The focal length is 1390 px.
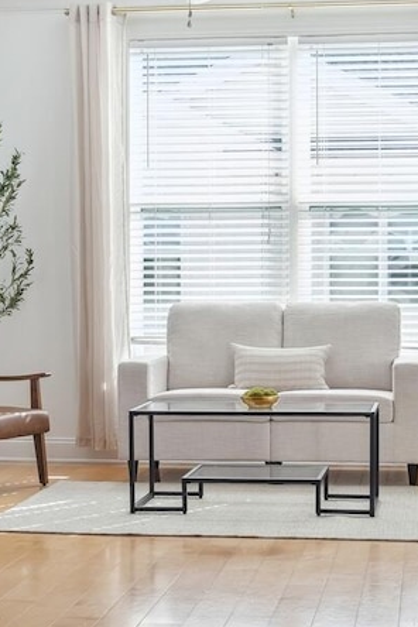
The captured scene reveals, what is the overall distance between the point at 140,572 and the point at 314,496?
203cm

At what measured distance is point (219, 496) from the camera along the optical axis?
7311mm

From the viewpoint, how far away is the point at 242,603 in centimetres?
488

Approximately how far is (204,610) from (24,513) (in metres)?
2.20

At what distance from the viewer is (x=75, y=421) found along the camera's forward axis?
28.4ft

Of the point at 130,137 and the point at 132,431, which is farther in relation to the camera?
the point at 130,137

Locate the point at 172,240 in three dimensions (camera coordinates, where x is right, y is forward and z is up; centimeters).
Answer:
(-23, 874, 46)

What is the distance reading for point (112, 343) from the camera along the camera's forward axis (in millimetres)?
8480

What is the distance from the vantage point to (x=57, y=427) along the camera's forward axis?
871 cm

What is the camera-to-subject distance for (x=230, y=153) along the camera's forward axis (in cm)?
865

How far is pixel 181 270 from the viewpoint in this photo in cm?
873

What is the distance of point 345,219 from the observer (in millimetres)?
8574

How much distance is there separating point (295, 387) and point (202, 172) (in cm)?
163

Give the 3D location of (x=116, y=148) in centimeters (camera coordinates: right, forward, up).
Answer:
(-57, 858, 102)

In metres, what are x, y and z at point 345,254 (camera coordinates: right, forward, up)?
(0.84, 8.58, 0.36)

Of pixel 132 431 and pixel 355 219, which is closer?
pixel 132 431

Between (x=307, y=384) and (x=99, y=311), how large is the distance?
4.72ft

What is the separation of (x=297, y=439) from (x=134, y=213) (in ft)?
6.85

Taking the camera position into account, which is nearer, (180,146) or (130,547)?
(130,547)

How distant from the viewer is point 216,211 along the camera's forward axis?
28.5ft

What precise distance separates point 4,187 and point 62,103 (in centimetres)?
71
